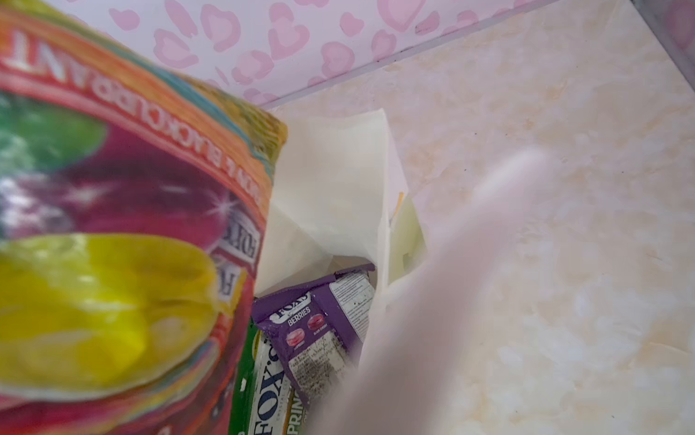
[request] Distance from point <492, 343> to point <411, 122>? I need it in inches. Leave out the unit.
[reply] 11.1
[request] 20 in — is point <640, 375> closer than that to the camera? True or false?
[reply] true
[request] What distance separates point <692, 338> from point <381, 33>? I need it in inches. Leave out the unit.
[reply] 19.3
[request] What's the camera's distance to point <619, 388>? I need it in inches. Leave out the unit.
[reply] 10.9
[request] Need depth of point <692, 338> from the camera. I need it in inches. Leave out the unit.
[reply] 11.0
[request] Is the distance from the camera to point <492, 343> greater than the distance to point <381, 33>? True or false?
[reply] false
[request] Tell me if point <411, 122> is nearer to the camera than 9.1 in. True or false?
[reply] false
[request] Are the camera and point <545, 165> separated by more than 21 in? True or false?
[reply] false
